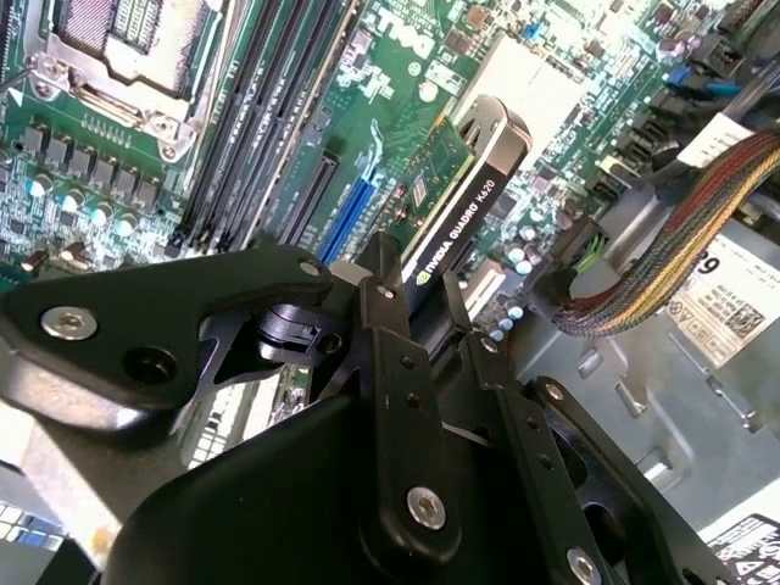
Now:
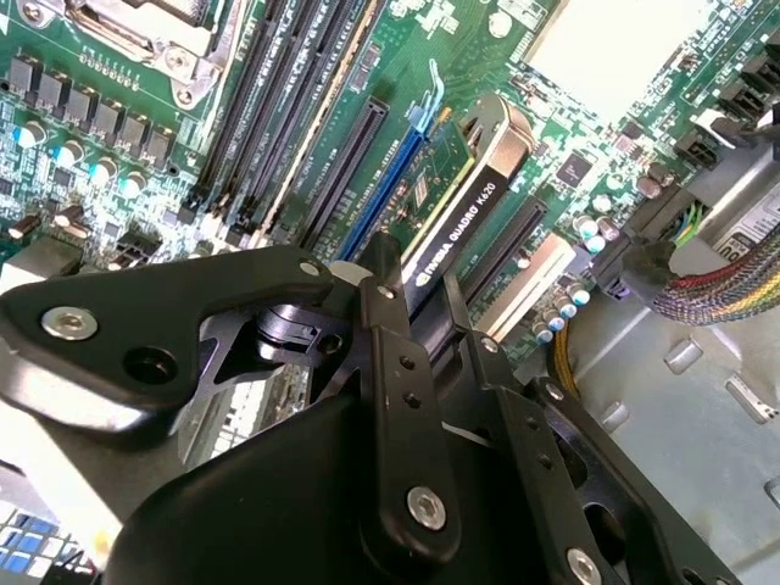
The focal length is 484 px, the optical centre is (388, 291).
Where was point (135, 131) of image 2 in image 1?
[128, 181]
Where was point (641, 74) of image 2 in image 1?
[548, 129]
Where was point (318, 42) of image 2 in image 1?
[278, 108]
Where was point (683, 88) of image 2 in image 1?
[585, 139]
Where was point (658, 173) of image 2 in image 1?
[571, 208]
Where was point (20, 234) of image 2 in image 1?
[30, 267]
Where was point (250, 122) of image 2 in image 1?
[224, 172]
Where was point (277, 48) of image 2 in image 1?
[244, 113]
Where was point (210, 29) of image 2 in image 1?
[188, 100]
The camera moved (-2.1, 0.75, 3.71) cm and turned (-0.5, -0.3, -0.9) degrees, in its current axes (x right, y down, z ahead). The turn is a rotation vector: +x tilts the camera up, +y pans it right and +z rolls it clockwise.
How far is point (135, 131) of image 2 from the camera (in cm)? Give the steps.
Match in image 1: (128, 181)
Lens distortion: small
Without the rotation = (128, 181) rotated by (0.5, 0.3, 0.9) degrees = (133, 173)
Disparity in y = 173 - 131 = 42 px
Pixels from centre = 173 - 291 = -118 px
Depth = (focal length × move down - pixels from centre × move ahead) / disparity = (484 × 0.75 - (-118) × 3.71) / 42 = (363 - (-437.78)) / 42 = 800.78 / 42 = 19.1 cm
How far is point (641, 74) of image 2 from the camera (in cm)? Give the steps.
Match in image 1: (548, 129)
Lens distortion: small
Without the rotation = (548, 129) rotated by (0.5, 0.3, 0.9) degrees = (554, 127)
Disparity in x = 554 - 641 = -87 px
Pixels from centre = 554 - 388 = 166 px
Depth = (focal length × move right - pixels from centre × move ahead) / disparity = (484 × (-2.1) - 166 × 3.71) / (-87) = (-1016.4 - 615.86) / (-87) = -1632.26 / (-87) = 18.8 cm
